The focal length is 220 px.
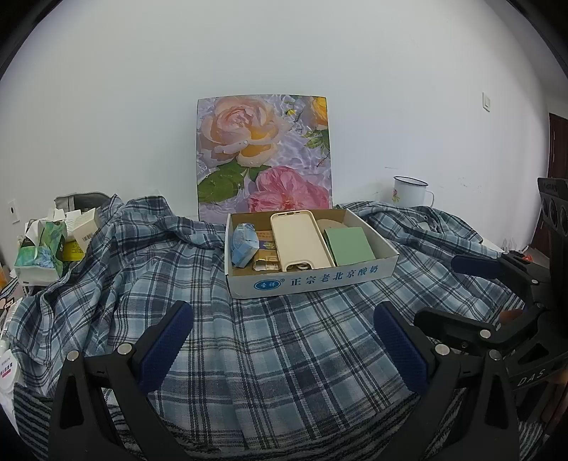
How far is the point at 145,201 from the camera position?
0.388m

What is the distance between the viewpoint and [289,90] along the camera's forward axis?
1.460 ft

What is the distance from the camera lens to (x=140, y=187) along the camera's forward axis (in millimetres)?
459

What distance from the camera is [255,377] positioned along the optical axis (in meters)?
0.167

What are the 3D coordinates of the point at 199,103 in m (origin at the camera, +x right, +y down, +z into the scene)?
(-0.187, -0.303, 0.390)

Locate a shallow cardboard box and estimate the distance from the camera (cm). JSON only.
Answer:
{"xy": [312, 280], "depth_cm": 26.2}

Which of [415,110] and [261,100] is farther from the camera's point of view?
[415,110]

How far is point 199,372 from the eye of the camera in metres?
0.167

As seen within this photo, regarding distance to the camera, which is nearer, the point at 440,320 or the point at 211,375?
the point at 440,320

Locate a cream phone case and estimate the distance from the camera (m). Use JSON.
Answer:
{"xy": [300, 239], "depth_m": 0.332}

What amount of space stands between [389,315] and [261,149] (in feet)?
1.382

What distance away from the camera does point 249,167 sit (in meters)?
0.436

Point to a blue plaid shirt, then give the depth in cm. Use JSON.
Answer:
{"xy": [284, 340], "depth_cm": 20.8}

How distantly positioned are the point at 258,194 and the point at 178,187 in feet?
0.702

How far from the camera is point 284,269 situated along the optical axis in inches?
11.63

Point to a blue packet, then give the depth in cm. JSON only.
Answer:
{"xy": [243, 245], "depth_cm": 29.7}

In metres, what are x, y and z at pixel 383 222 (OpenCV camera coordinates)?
(0.200, -0.034, 0.405)

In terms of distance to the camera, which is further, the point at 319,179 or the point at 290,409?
the point at 319,179

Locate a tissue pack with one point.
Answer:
(41, 254)

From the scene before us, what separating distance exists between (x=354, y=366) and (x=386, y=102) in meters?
0.666

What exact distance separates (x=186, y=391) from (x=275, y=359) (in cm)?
9.1

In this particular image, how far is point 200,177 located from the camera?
1.390ft

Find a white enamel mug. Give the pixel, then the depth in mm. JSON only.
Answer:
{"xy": [410, 192], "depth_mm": 500}
